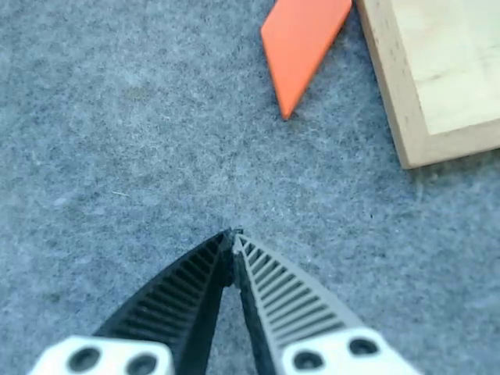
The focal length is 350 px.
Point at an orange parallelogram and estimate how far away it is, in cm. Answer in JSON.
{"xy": [301, 39], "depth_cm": 12.6}
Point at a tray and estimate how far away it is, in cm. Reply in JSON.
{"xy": [398, 94], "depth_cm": 12.3}
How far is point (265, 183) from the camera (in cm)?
13.3
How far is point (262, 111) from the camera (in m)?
0.136
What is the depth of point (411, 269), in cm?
12.4
